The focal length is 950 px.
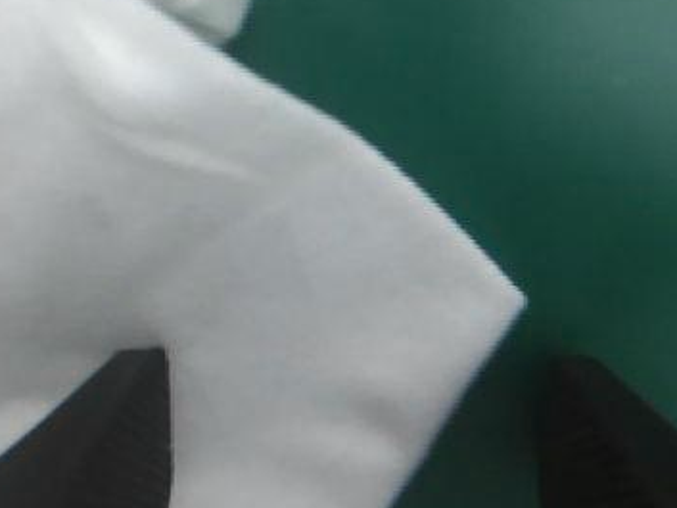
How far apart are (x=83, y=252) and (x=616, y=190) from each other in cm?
6.9

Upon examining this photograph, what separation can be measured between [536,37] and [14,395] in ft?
0.275

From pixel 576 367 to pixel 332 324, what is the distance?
3.1 centimetres

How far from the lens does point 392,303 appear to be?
4.87 inches

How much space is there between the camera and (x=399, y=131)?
0.123 m

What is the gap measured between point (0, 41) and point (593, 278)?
0.082 m

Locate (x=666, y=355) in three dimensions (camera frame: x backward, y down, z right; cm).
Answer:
(-13.0, 1.4, 4.4)

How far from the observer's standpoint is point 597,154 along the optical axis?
122 mm

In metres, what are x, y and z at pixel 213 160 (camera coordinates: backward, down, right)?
(-0.117, -0.012, -0.015)

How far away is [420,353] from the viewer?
12.6cm

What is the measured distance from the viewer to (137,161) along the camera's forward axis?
0.383ft

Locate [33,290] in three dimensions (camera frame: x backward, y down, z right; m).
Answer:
(-0.124, 0.005, -0.039)

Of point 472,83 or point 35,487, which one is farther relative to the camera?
point 472,83

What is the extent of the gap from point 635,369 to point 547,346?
0.48 inches

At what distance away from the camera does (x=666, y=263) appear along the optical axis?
0.125 meters

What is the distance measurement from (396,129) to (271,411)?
0.041 meters

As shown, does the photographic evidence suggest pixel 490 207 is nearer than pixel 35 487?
No

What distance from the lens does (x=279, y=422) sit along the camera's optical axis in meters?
0.130

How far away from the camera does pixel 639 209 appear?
123 millimetres

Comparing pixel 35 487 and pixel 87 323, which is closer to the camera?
pixel 35 487

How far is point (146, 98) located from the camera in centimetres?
11.3
